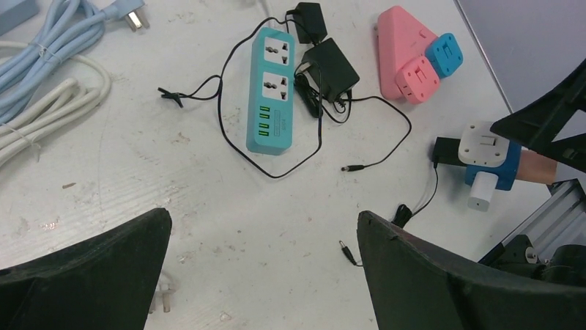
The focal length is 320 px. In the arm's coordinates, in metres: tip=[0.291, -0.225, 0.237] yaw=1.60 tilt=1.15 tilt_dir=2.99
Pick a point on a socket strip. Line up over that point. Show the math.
Socket strip: at (269, 110)
Where the gripper would land: (195, 237)
Offset right in the image ~ 0.074 m
Offset up in the image ~ 0.152 m
Image right, in the arm's axes = (cos(yaw), sin(yaw)) = (cos(1.60), sin(1.60)) = (-0.029, 1.000)
Image up, in the arm's axes = (-sin(yaw), cos(yaw)) = (-1.000, -0.029)
Move = offset right * image right + offset up * image up = 0.074 * (-0.029, 1.000) + 0.152 * (-1.000, -0.029) = (-0.154, 0.070) m
Target = tip + move = (0.291, -0.225) + (-0.154, 0.070) = (0.137, -0.155) m
Distance to move = sqrt((-0.154)**2 + 0.070**2) = 0.169 m
Lined up before moving (within 0.02 m)? 0.169 >= 0.02, so no
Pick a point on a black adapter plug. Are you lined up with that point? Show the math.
Black adapter plug: at (338, 77)
Where the gripper would land: (195, 237)
Offset right in the image ~ 0.167 m
Offset up in the image ~ 0.211 m
Image right, in the arm's axes = (cos(yaw), sin(yaw)) = (cos(1.60), sin(1.60)) = (-0.029, 1.000)
Image up, in the arm's axes = (-sin(yaw), cos(yaw)) = (-1.000, -0.029)
Move = offset right * image right + offset up * image up = 0.167 * (-0.029, 1.000) + 0.211 * (-1.000, -0.029) = (-0.216, 0.161) m
Target = tip + move = (0.291, -0.225) + (-0.216, 0.161) = (0.075, -0.064) m
Distance to move = sqrt((-0.216)**2 + 0.161**2) = 0.269 m
Lined up (within 0.02 m)? 0.269 >= 0.02, so no
